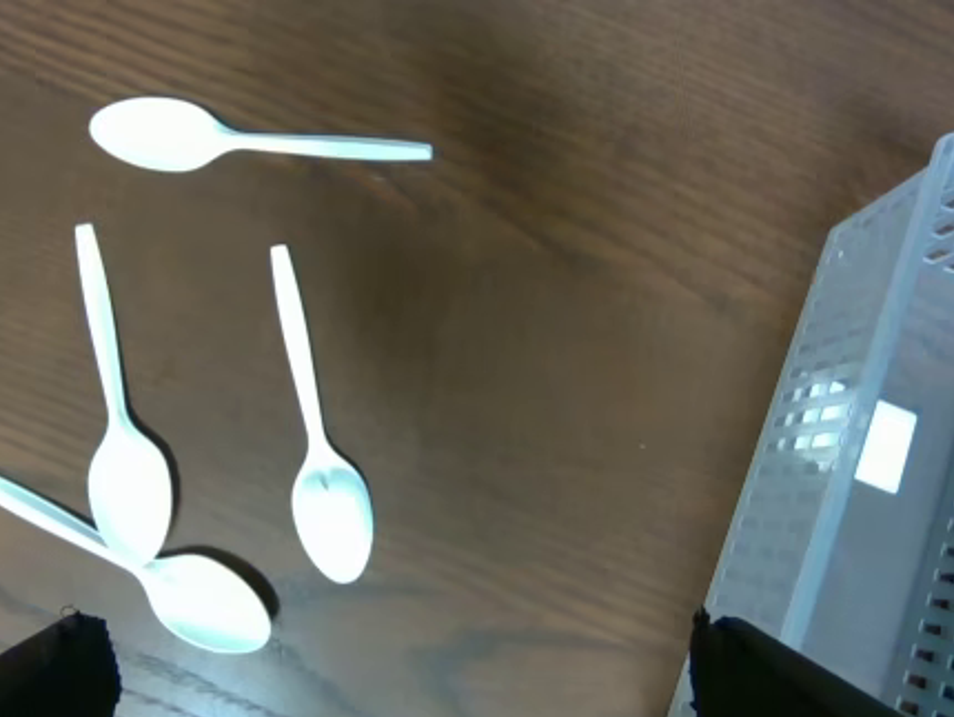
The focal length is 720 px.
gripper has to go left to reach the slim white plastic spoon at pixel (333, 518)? Yep.
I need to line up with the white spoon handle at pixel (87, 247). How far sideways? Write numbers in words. Fifteen centimetres to the left.
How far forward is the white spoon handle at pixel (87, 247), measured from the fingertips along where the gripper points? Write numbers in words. Twenty-eight centimetres.
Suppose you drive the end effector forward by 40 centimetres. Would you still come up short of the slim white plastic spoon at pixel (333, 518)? Nope.
